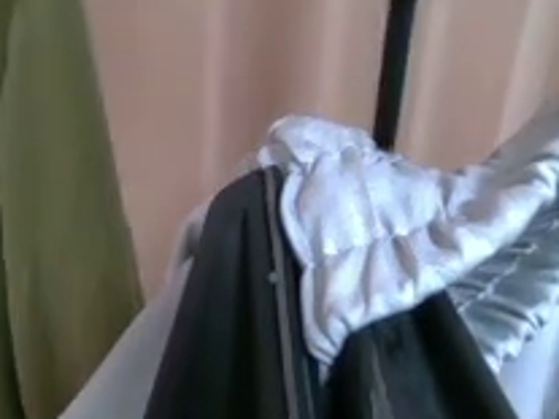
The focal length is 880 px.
The range from the camera to pixel (363, 114) is 101.6 centimetres.
The range from the camera to pixel (139, 22) is 77.8 centimetres.
The range from the camera to pixel (257, 63) is 88.1 centimetres.
The Euclidean distance from pixel (139, 22) to pixel (284, 63) measures 18.1 centimetres.
Given pixel (139, 93) and pixel (293, 101), the farther one from the lens is pixel (293, 101).
Measured from the camera, pixel (284, 63) is 90.3 centimetres away.
The camera depth at pixel (422, 68) is 103.0 centimetres.
